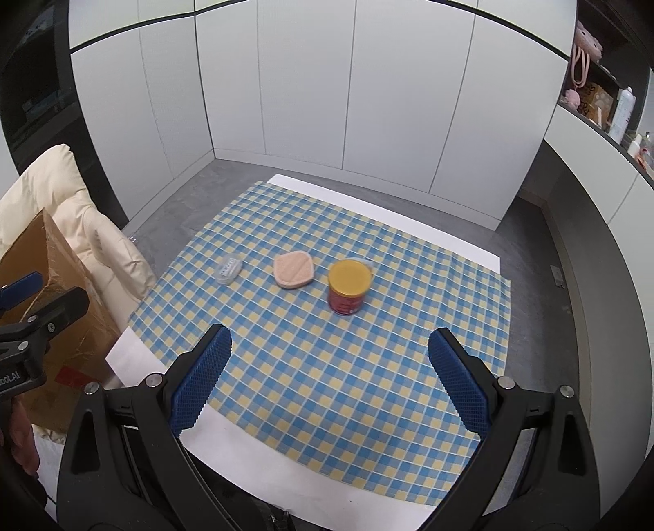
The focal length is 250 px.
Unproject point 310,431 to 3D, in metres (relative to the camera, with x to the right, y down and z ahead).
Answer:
(-0.022, 0.211, 0.251)

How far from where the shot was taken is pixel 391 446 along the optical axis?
0.780 feet

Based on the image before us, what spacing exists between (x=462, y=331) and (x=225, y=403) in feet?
1.171

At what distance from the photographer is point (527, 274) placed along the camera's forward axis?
3.302 ft

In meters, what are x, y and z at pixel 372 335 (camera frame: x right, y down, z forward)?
(0.063, 0.110, 0.338)

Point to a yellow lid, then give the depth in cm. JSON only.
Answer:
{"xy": [350, 287], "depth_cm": 31.6}

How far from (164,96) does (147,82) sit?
149 millimetres

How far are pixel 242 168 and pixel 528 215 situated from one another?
6.364ft

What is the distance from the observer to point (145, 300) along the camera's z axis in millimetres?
345

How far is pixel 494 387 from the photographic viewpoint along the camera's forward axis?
0.061 m

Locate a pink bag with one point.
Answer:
(588, 43)

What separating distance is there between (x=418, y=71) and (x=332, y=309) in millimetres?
992

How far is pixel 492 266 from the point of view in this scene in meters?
0.426

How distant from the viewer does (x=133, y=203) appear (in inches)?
39.56

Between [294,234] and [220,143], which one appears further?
[220,143]

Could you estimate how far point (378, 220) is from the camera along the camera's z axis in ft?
1.595

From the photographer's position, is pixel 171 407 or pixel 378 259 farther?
pixel 378 259

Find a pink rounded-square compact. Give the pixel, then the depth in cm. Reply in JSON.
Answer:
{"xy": [293, 270], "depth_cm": 38.2}

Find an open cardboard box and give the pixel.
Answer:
(53,294)

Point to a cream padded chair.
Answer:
(74, 213)

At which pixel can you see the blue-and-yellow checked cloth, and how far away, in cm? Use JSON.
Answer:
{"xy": [327, 368], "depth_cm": 30.6}

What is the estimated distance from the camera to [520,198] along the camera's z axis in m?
1.447

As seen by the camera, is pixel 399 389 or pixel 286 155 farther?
pixel 286 155
